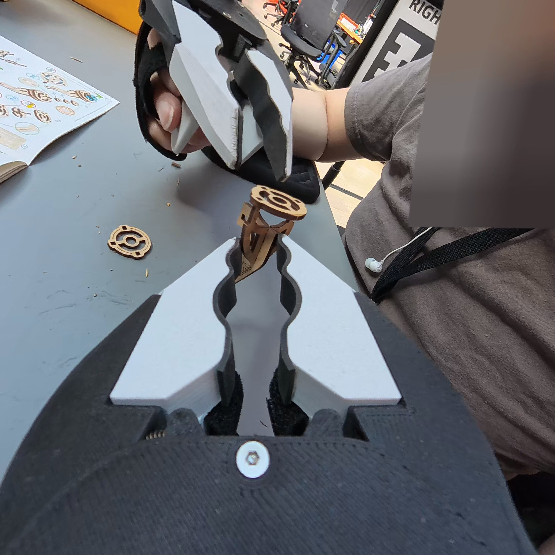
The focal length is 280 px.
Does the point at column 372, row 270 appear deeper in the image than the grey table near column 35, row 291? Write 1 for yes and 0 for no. 1
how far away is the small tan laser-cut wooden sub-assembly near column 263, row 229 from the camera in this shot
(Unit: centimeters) 14.3 centimeters
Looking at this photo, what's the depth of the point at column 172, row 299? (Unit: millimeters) 91 millimeters
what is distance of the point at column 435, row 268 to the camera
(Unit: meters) 0.270 meters
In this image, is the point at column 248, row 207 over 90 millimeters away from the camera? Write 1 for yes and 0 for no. 1
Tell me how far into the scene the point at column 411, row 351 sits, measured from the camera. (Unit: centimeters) 7.8 centimeters
